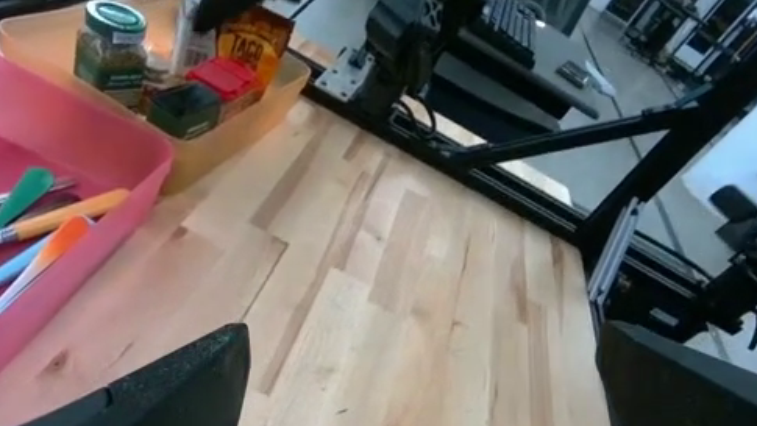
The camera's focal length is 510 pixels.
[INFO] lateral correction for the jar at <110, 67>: Left.
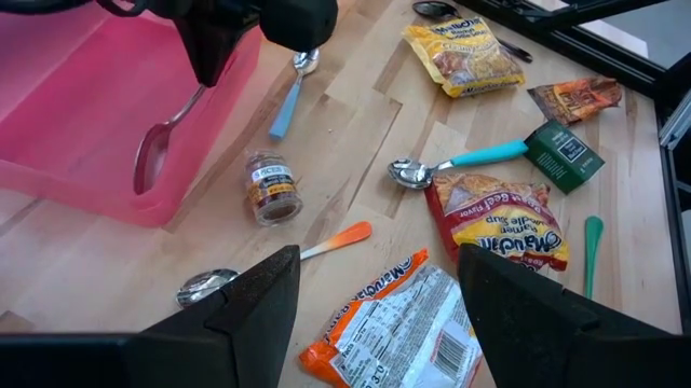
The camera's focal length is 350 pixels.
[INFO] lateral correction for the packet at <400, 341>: Right.
